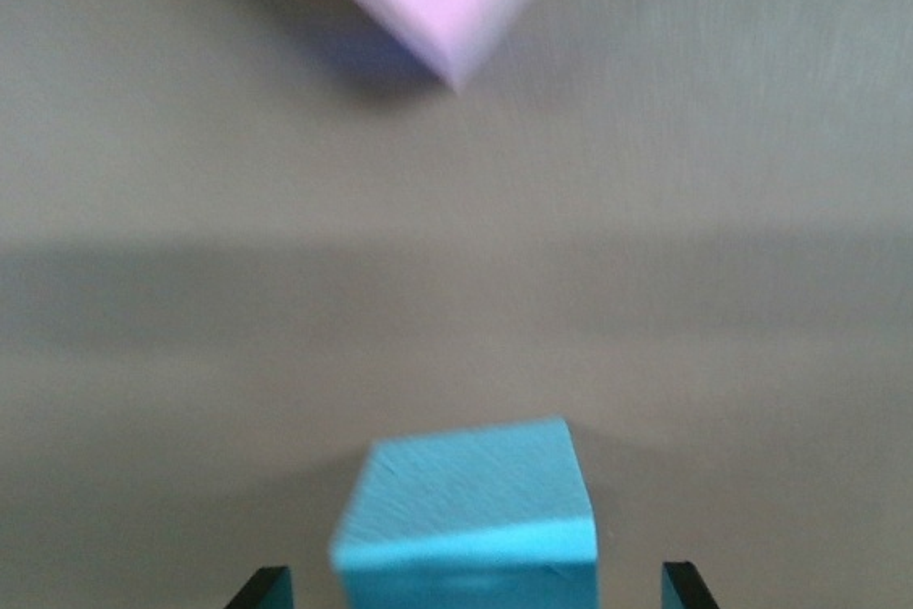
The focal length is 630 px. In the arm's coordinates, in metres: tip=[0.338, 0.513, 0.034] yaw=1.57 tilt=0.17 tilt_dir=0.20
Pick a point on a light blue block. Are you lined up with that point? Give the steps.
Light blue block: pixel (470, 559)
Spot straight below the gripper: (480, 572)
Gap right in the picture: about -0.001 m
Gap up in the picture: about 0.024 m
Picture right, in the arm's axes = (cos(yaw), sin(yaw)) = (cos(1.57), sin(1.57)) = (0.001, 1.000)
Picture up, in the arm's axes = (-sin(yaw), cos(yaw)) = (-1.000, 0.001)
Move = gap right * picture right + gap up * picture up = -0.001 * (0.001, 1.000) + 0.024 * (-1.000, 0.001) = (-0.024, -0.001) m
Goal = tip + move = (0.338, 0.513) + (-0.024, -0.001) = (0.314, 0.512) m
Distance to move = sqrt((-0.024)^2 + (-0.001)^2) = 0.024 m
Lined up (within 0.02 m)? 0.024 >= 0.02, so no
